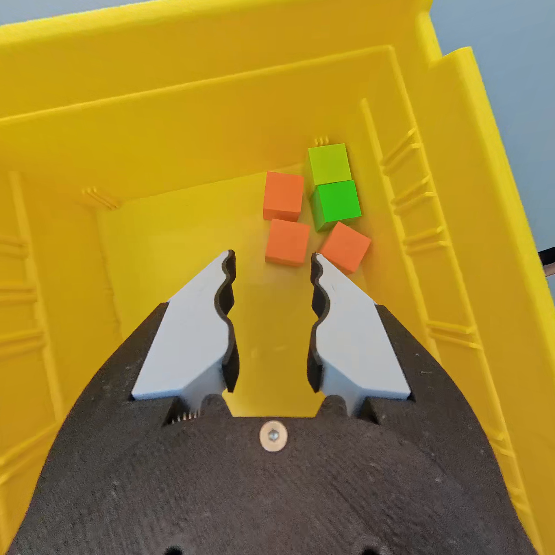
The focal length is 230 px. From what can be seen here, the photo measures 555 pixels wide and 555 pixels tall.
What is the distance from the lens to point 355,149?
5.92 inches

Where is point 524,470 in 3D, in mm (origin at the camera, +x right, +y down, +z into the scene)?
(101, 79, 95)

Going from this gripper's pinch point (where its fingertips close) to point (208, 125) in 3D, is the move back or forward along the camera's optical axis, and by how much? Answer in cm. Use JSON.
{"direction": "back", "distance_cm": 2.7}

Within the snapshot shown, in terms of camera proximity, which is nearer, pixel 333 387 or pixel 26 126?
pixel 333 387

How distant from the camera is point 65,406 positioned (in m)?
0.119

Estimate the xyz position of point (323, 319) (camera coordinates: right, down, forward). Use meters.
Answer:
(0.018, 0.016, 0.090)

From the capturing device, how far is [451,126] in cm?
9.1

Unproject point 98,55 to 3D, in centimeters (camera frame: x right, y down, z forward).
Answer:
(-6.5, -8.1, 8.5)

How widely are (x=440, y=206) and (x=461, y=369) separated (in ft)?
0.258

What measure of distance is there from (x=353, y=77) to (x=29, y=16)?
0.843 ft

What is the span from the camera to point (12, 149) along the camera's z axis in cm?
11.1

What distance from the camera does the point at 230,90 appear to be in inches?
4.33

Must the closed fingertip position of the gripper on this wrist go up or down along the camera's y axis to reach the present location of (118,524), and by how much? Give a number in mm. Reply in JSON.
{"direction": "down", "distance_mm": 56}

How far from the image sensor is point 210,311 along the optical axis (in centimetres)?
8.9

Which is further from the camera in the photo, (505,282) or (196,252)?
(196,252)

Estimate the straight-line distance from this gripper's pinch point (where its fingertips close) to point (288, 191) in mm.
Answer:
43

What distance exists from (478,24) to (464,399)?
0.995 feet

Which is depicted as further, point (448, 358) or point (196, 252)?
point (196, 252)

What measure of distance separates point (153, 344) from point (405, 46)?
0.157 metres

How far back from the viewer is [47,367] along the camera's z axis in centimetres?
11.6

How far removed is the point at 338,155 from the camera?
6.16 inches

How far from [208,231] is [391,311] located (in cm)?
14.0

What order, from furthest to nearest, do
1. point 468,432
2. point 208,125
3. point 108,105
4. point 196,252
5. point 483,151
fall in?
point 196,252 → point 208,125 → point 108,105 → point 483,151 → point 468,432

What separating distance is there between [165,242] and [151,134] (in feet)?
0.235

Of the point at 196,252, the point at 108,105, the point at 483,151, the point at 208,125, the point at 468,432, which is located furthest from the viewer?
the point at 196,252

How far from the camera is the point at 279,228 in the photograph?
0.495 ft

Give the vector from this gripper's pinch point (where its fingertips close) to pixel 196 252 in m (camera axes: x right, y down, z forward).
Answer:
(-0.060, -0.004, 0.020)
